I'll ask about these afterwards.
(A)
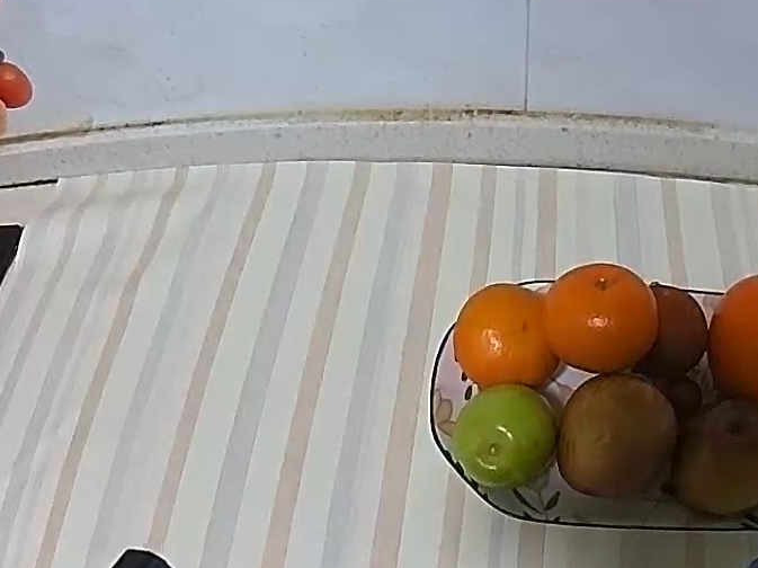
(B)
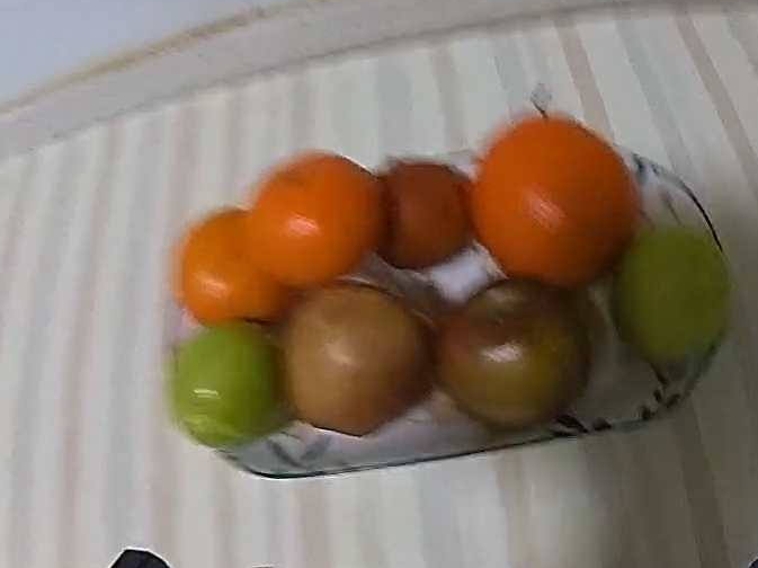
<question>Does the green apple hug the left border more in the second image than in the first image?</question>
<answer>Yes.</answer>
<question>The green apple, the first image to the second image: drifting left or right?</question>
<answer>Left.</answer>
